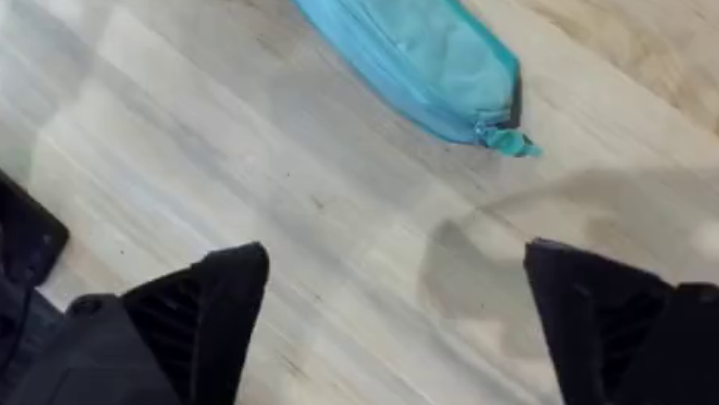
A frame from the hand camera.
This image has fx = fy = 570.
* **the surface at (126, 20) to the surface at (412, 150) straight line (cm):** 27.8
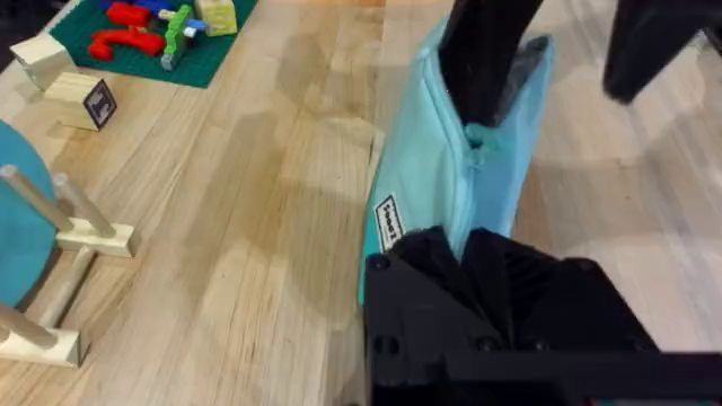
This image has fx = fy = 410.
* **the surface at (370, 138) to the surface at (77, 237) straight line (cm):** 21.6
